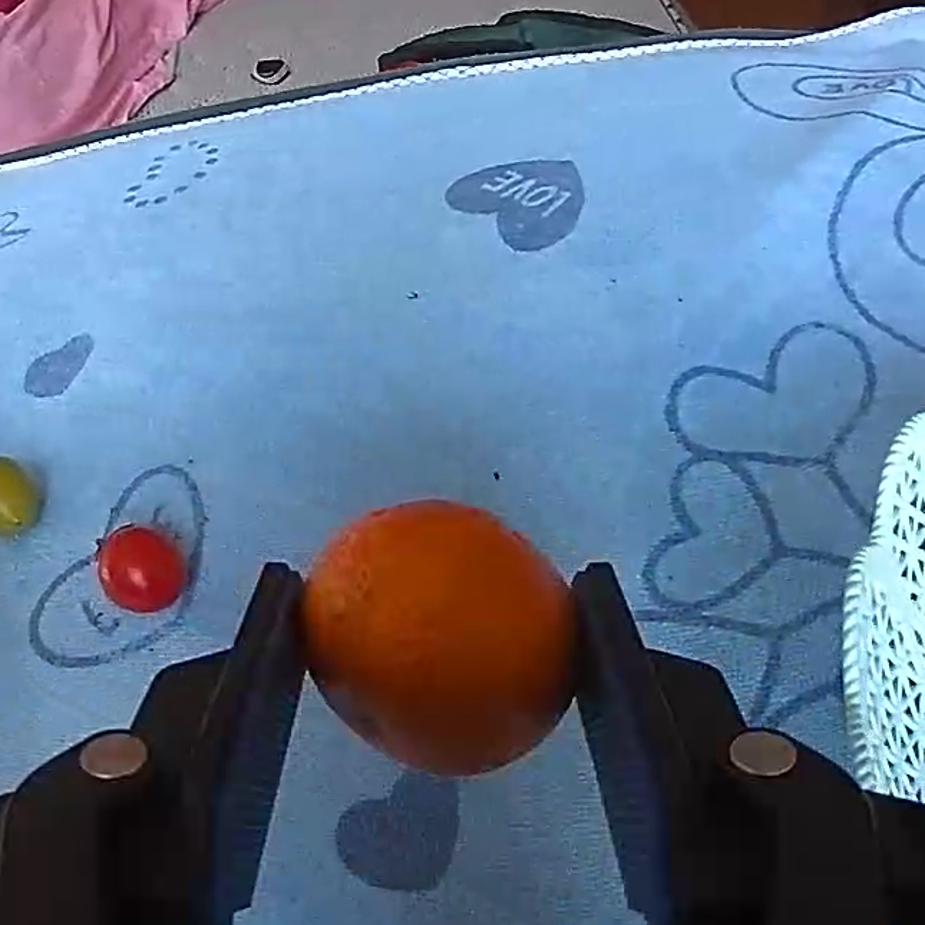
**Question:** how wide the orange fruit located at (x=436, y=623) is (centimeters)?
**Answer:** around 3.7 cm

